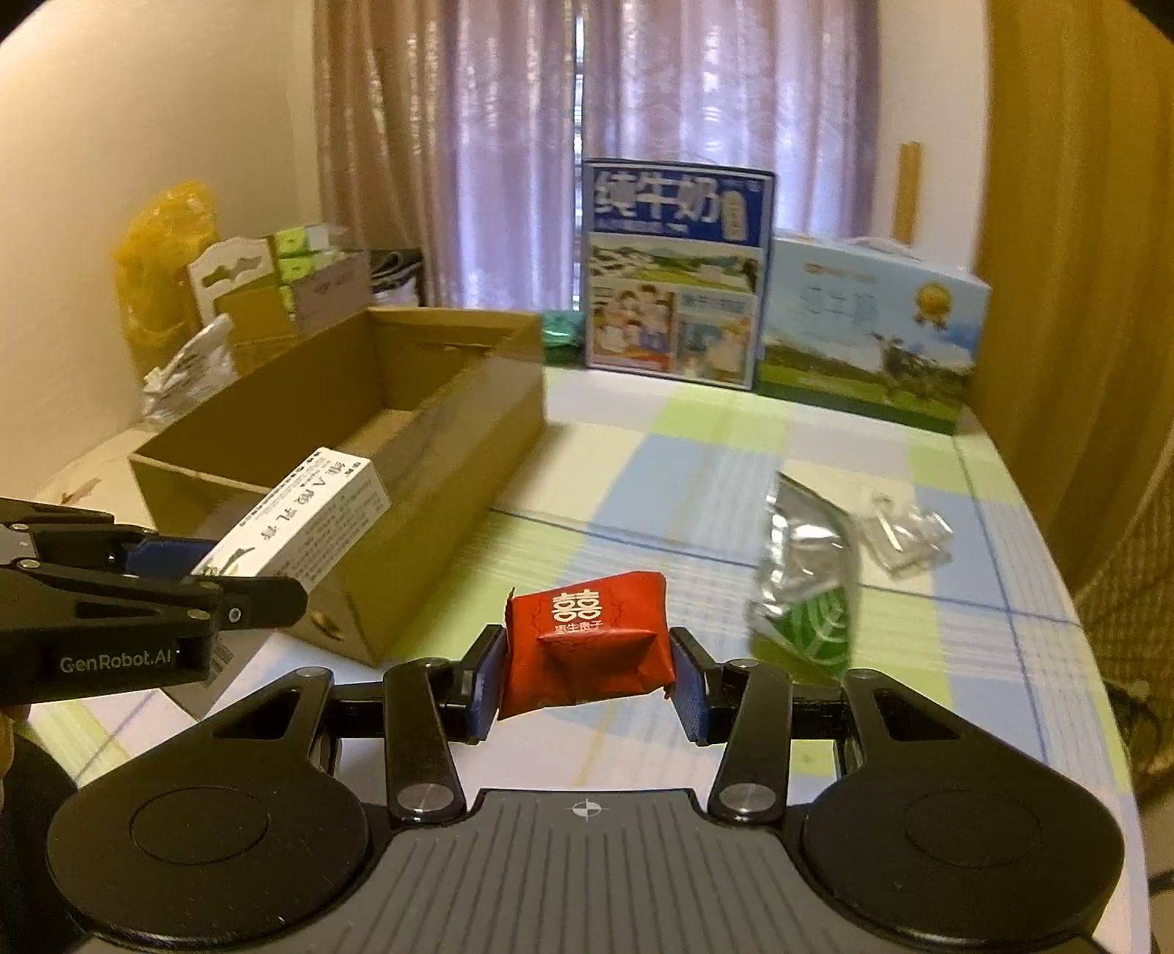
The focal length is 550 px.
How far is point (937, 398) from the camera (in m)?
0.559
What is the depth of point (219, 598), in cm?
14.1
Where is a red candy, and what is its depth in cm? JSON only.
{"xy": [587, 640], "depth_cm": 13.0}
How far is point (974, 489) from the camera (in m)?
0.485
